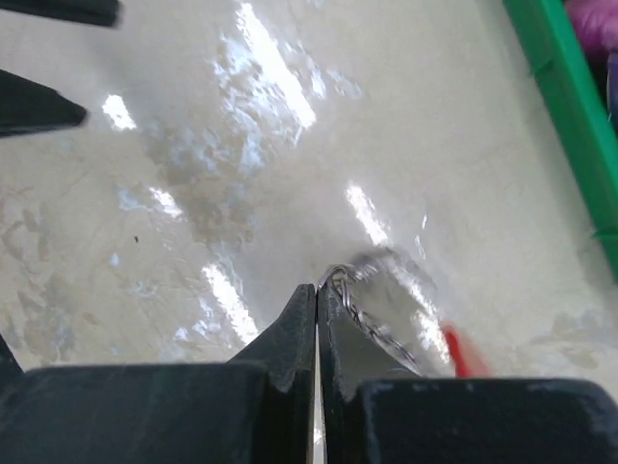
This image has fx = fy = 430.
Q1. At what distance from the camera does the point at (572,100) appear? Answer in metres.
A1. 0.256 metres

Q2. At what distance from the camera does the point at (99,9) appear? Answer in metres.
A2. 0.154 metres

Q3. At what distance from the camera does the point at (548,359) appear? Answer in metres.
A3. 0.306 metres

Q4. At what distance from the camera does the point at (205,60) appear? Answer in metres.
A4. 0.325 metres

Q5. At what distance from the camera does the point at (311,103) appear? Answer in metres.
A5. 0.320 metres

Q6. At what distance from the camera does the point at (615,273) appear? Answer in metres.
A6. 0.297 metres

